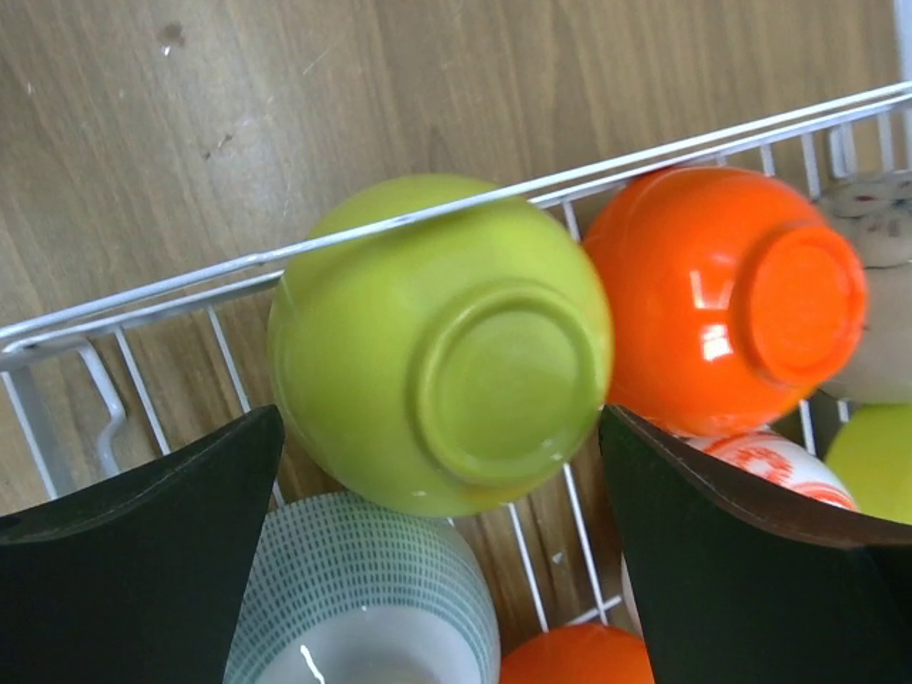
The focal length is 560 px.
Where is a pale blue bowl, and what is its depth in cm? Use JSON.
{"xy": [365, 594], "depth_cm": 15.9}
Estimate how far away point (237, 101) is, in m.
0.212
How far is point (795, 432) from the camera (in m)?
0.312
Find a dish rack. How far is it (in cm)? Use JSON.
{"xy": [818, 143], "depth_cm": 31.9}
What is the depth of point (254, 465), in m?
0.130
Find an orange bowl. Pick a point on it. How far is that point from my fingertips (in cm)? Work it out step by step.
Where the fingertips would meet: at (437, 419), depth ≈ 14.9 cm
Orange bowl: at (736, 292), depth ≈ 18.0 cm
Forward = object depth - fingertip depth = 18.0 - 14.9 = 3.1 cm
Right of the fingertips ≈ 9.6 cm
Down from the fingertips ≈ -3.7 cm
Total distance = √(forward² + right² + down²) = √(3.1² + 9.6² + (-3.7)²) = 10.7 cm
